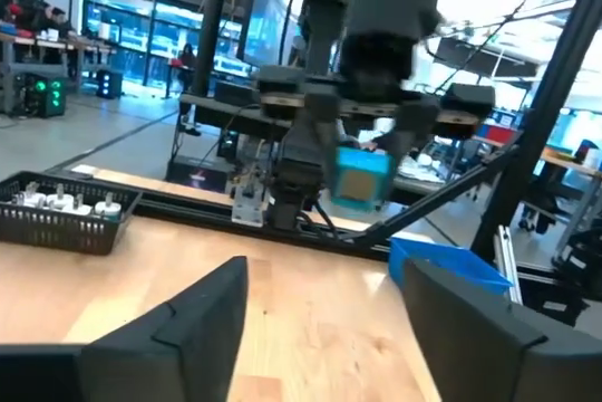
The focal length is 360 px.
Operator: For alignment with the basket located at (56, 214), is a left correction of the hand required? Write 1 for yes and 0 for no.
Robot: 1
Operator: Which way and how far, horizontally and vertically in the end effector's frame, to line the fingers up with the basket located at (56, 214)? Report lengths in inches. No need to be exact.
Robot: left 11, down 4
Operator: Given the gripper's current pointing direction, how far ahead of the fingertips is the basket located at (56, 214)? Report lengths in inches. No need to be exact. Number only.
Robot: 11
